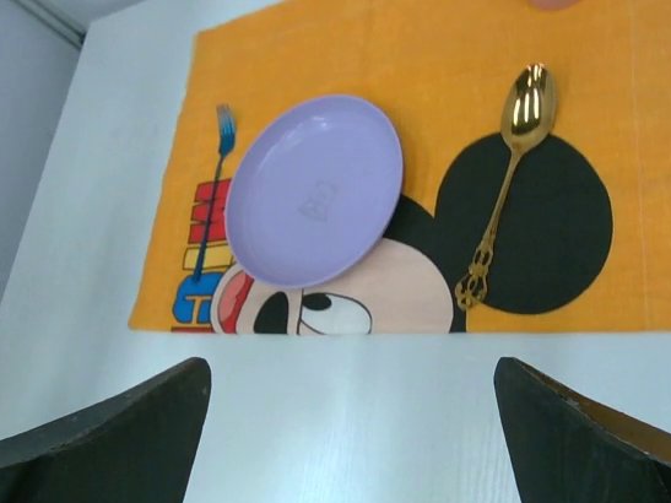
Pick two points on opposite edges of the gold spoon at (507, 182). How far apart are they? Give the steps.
True size ≈ 20.2 cm
Edges: (470, 308), (543, 66)
Apparent size = √((543 - 470)² + (308 - 66)²) = 253 px
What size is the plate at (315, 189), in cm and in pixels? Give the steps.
True size ≈ 19.7 cm
Edges: (269, 283), (361, 98)
Apparent size = √((361 - 269)² + (283 - 98)²) = 207 px
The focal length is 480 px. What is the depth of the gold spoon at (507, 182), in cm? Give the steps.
Depth = focal length · true size / apparent size = 480 · 20.2 / 253 = 38.3 cm
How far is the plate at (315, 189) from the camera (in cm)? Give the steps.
Depth = focal length · true size / apparent size = 480 · 19.7 / 207 = 45.7 cm
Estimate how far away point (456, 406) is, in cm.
36.8
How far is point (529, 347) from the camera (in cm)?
35.4
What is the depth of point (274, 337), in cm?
46.3
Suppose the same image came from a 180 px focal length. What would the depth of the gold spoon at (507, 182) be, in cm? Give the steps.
Depth = focal length · true size / apparent size = 180 · 20.2 / 253 = 14.4 cm
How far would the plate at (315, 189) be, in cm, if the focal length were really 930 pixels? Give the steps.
Depth = focal length · true size / apparent size = 930 · 19.7 / 207 = 88.5 cm
